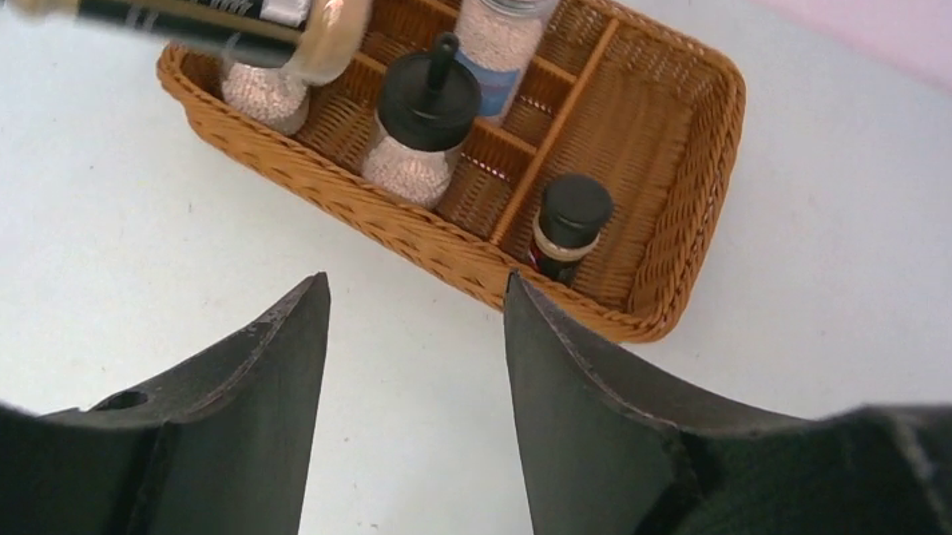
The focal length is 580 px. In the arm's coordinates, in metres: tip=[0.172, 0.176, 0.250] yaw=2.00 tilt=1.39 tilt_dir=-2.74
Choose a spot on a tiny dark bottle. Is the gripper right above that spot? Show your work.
Tiny dark bottle: at (575, 213)
Spot straight below the gripper: (360, 435)
Gap right in the image ≈ 0.111 m
Gap up in the image ≈ 0.104 m
Image right, in the arm's axes = (cos(yaw), sin(yaw)) = (cos(2.00), sin(2.00)) = (-0.416, 0.909)
Image up, in the arm's axes = (-sin(yaw), cos(yaw)) = (-0.909, -0.416)
Move = gap right · image right + gap up · image up = 0.111 · (-0.416, 0.909) + 0.104 · (-0.909, -0.416) = (-0.141, 0.058) m
New position = tip + move = (0.172, 0.176) + (-0.141, 0.058) = (0.031, 0.234) m
Distance to move = √((-0.141)² + 0.058²) = 0.152 m
Lined up (within 0.02 m)? 0.152 ≥ 0.02, so no
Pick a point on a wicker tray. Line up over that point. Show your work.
Wicker tray: at (626, 115)
Spot straight below the gripper: (360, 435)
Gap right in the image ≈ 0.224 m
Gap up in the image ≈ 0.274 m
Image right, in the arm's axes = (cos(yaw), sin(yaw)) = (cos(2.00), sin(2.00)) = (-0.416, 0.909)
Image up, in the arm's axes = (-sin(yaw), cos(yaw)) = (-0.909, -0.416)
Move = gap right · image right + gap up · image up = 0.224 · (-0.416, 0.909) + 0.274 · (-0.909, -0.416) = (-0.342, 0.090) m
New position = tip + move = (0.172, 0.176) + (-0.342, 0.090) = (-0.170, 0.266) m
Distance to move = √((-0.342)² + 0.090²) = 0.354 m
Lined up already (within 0.02 m)? 0.354 ≥ 0.02, so no
